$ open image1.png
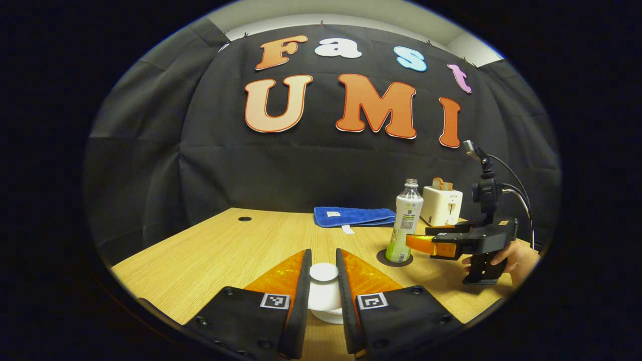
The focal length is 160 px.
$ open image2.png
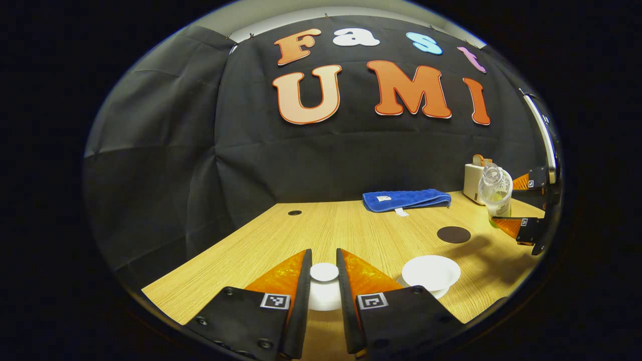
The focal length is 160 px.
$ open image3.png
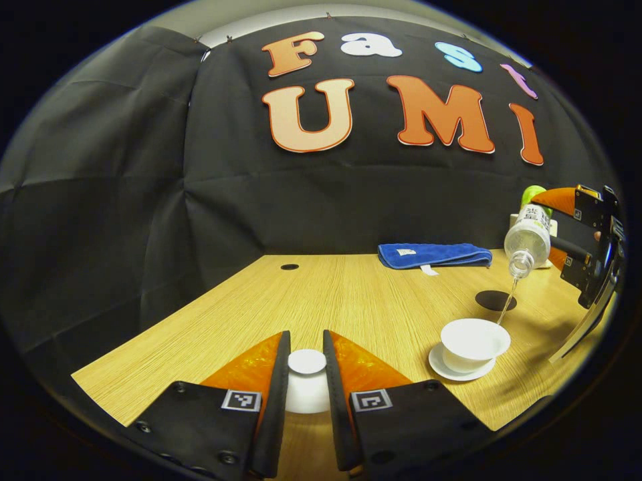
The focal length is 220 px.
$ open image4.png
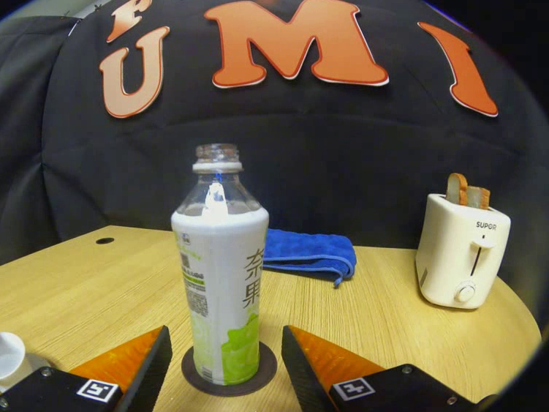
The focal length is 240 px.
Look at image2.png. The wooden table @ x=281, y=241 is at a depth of 396mm.
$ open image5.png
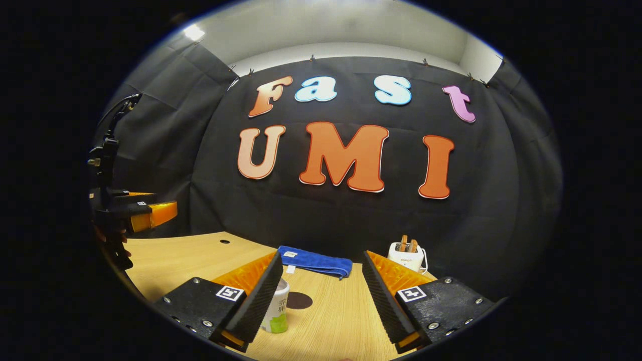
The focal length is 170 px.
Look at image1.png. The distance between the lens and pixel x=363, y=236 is 476mm.
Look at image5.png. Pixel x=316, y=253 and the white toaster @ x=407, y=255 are 379mm apart.
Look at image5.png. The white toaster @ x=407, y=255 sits 383mm from the camera.
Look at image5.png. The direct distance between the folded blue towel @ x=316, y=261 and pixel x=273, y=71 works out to 1261mm.
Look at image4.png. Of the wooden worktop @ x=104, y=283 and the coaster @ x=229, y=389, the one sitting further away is the wooden worktop.
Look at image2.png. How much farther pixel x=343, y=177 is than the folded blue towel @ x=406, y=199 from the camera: 114mm.
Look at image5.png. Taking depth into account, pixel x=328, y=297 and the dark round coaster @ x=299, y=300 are 85mm apart.
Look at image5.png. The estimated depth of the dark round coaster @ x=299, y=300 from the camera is 322mm.
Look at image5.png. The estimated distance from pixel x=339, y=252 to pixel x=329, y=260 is 67mm.
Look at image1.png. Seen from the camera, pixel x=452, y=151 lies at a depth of 533mm.
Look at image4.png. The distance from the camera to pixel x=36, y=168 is 494mm.
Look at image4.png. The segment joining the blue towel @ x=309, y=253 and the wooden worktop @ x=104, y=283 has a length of 341mm.
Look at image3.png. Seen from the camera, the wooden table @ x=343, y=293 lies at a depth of 453mm.
